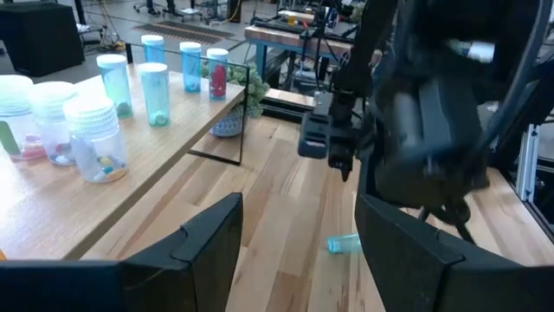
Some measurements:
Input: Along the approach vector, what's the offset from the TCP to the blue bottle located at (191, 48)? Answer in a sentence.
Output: To be level with the blue bottle located at (191, 48), the gripper must still advance 11.4 inches.
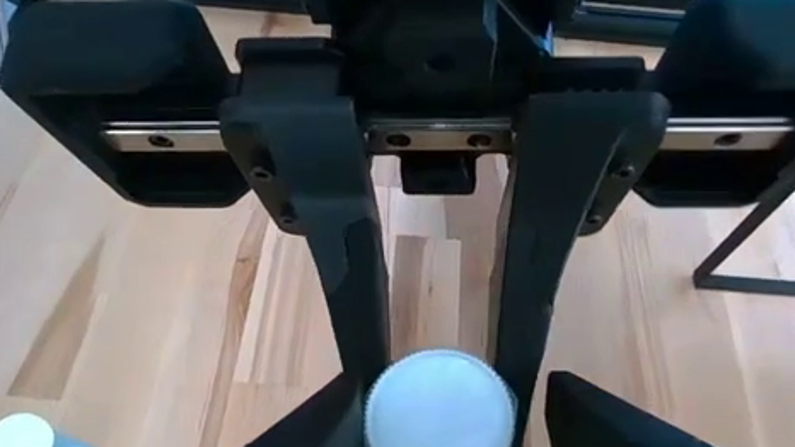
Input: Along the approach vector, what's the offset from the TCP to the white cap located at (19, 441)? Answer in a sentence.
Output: To be level with the white cap located at (19, 441), the gripper must still advance 4.3 inches.
